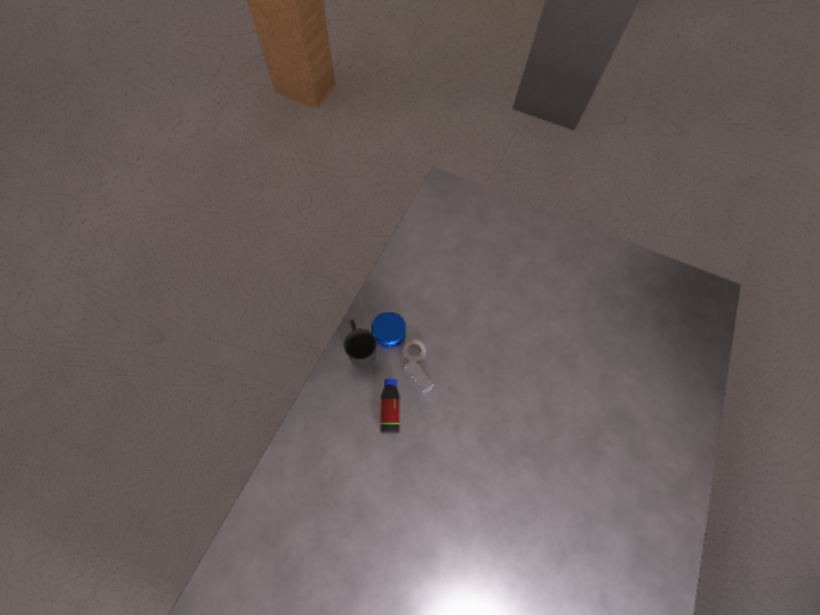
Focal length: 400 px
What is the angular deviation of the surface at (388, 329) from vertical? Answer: 90°
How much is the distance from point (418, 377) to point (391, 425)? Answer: 120 mm
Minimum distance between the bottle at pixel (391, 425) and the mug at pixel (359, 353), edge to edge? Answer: 51 mm
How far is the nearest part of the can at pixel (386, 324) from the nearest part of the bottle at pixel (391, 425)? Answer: 84 mm
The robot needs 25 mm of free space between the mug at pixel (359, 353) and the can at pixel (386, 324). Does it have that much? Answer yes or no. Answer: no
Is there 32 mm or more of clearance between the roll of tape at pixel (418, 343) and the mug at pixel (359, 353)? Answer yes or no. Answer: yes
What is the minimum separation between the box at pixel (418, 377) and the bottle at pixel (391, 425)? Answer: 27 mm
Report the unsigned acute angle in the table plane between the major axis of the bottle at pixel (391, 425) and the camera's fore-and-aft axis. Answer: 4°
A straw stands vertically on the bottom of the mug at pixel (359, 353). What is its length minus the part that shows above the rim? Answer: 88 mm
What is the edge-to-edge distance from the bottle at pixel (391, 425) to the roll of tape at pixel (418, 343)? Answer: 57 mm
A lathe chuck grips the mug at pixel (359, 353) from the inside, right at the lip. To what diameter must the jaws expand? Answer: 69 mm
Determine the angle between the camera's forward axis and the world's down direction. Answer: 24°
